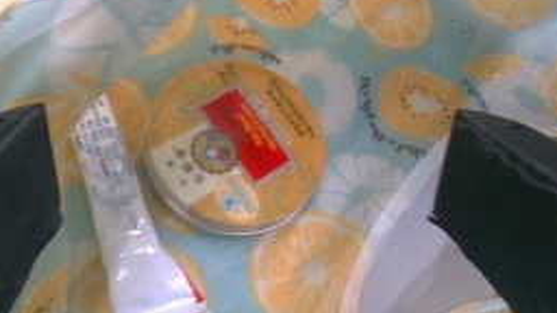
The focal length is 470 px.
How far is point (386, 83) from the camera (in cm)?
23.4
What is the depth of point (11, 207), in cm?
8.1
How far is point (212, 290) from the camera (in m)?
0.180
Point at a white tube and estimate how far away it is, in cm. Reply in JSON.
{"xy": [129, 242], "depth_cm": 16.5}
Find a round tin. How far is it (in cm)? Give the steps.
Pixel: (238, 146)
Endpoints: (146, 147), (323, 147)
Size in pixels = 323 − 146 = 177 px
True size ≈ 6.9 cm
Distance = focal length × true size ÷ size in pixels = 470 × 6.9 ÷ 177 = 18.3 cm
